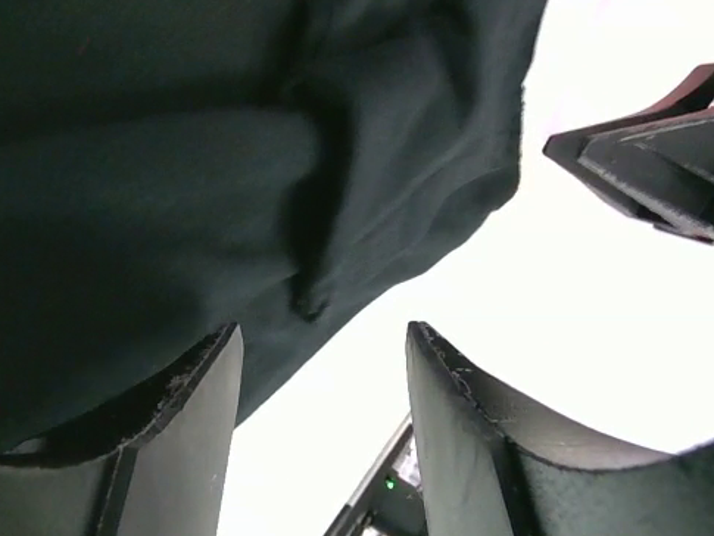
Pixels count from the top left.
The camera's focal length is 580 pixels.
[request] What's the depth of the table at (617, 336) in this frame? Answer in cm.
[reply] Roughly 77.1cm.
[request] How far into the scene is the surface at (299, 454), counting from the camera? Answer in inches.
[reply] Roughly 12.6in.
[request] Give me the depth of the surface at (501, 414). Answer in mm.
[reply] Roughly 88mm.
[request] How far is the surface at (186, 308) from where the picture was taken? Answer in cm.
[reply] Roughly 13.0cm.
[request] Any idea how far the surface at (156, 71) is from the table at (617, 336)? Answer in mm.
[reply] Roughly 781mm.
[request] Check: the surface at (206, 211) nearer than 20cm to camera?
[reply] Yes.
